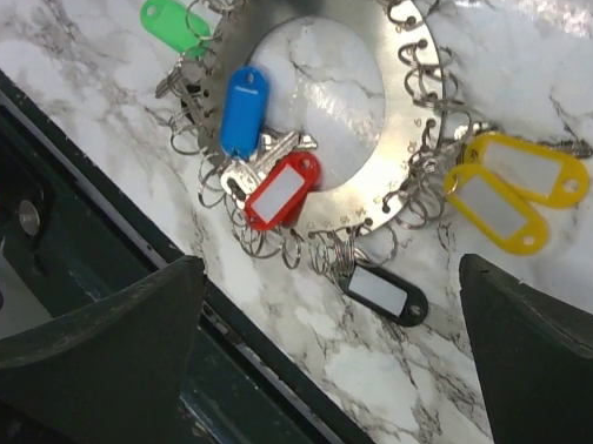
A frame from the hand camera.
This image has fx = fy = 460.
lens-to-red-tagged key at (293, 177) distance ... 9.4 inches.
width of the blue tag ... 0.9 inches.
approx. length of the yellow-tagged key at (481, 196) ... 1.9 inches.
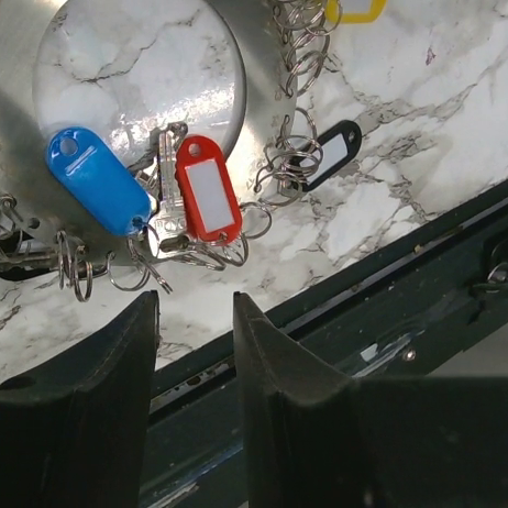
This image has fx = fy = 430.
lens-to-red tag distance ... 7.5 inches.
width of the red tag ... 0.9 inches.
approx. length of the blue-tagged key ... 1.9 inches.
